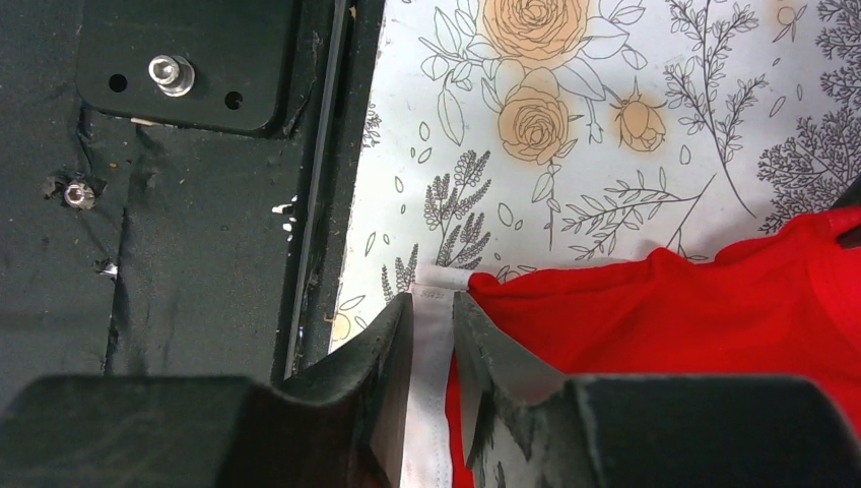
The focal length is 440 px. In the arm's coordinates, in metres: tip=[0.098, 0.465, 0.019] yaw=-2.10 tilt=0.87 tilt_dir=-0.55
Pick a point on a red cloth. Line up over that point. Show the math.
Red cloth: at (754, 312)
Where the gripper would land: (432, 298)
Offset right in the image ≈ 0.114 m
Offset up in the image ≈ -0.005 m
Image right, in the arm's axes = (cos(yaw), sin(yaw)) = (cos(-2.10), sin(-2.10)) = (-0.505, -0.863)
Image up, in the arm's axes = (-sin(yaw), cos(yaw)) = (0.863, -0.505)
Move = offset right × image right + offset up × image up = 0.114 × (-0.505, -0.863) + (-0.005) × (0.863, -0.505) = (-0.062, -0.096) m
Target = tip + move = (0.098, 0.465) + (-0.062, -0.096) = (0.036, 0.369) m
Length of the move = √((-0.062)² + (-0.096)²) = 0.114 m
Already lined up (within 0.02 m)? 0.114 ≥ 0.02, so no
